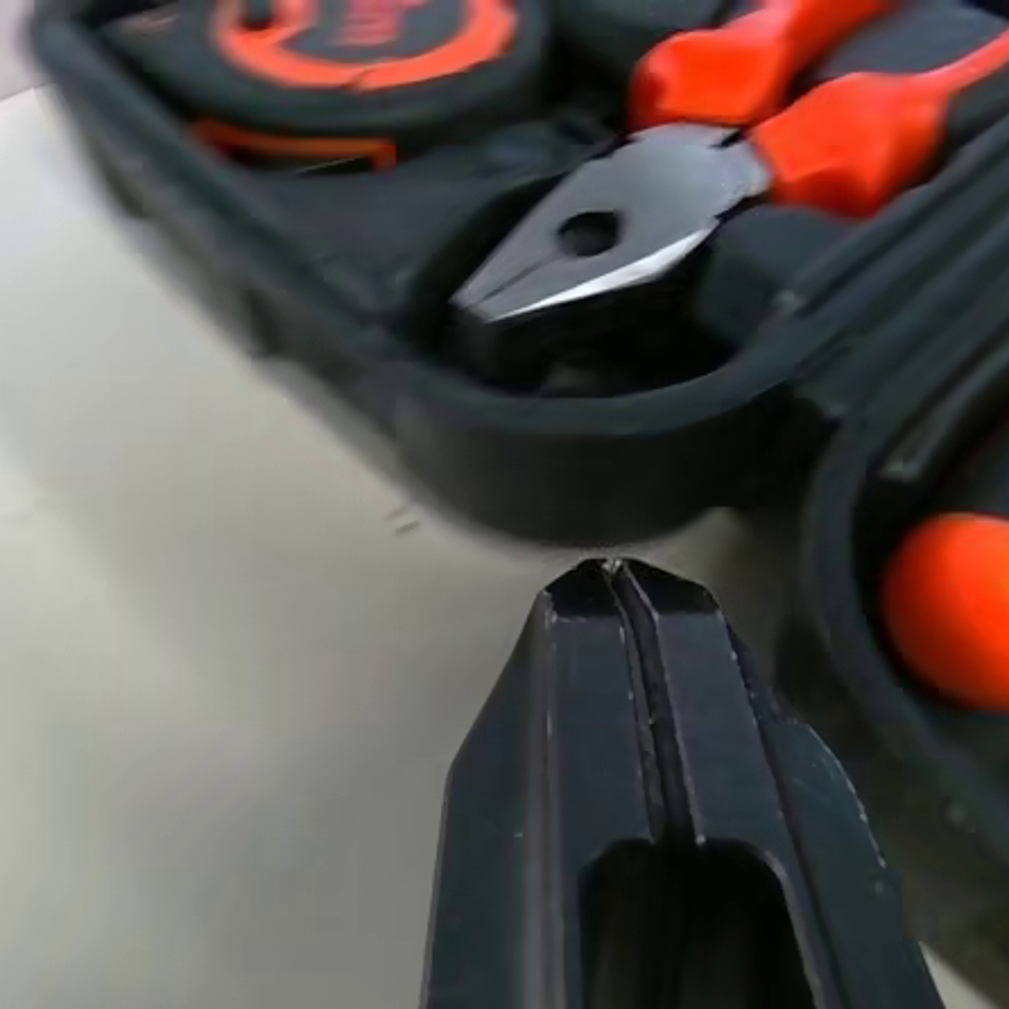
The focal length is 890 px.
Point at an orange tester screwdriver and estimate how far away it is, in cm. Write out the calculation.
Location: (372, 80)
Edges: (150, 83), (541, 83)
Apparent span = 541 - 150 = 391 px
Actual span ≈ 5.2 cm
Distance = focal length · actual span / apparent span = 890 · 5.2 / 391 = 11.8 cm
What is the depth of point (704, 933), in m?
0.06
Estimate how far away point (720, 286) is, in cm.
9.9
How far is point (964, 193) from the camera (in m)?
0.10
